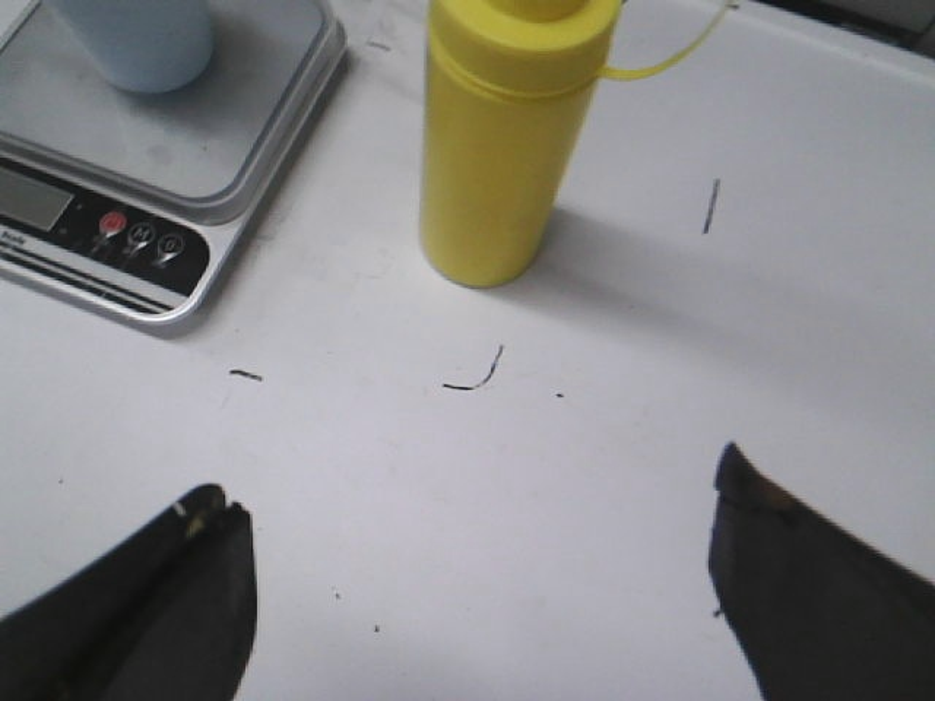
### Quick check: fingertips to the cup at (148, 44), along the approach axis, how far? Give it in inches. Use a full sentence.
In the gripper's forward direction, the gap from the tips to the cup at (148, 44) measures 9.3in.

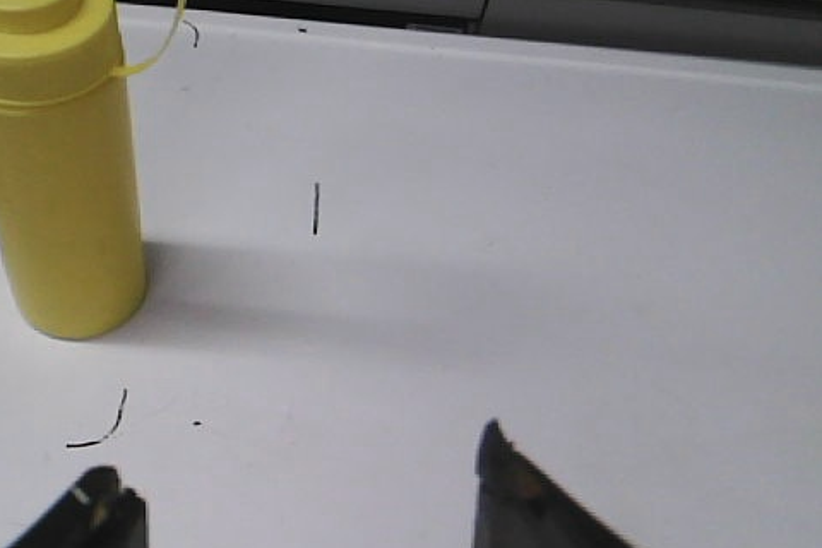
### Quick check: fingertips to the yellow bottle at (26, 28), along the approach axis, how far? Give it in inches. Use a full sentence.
In the gripper's forward direction, the gap from the tips to the yellow bottle at (26, 28) measures 7.3in.

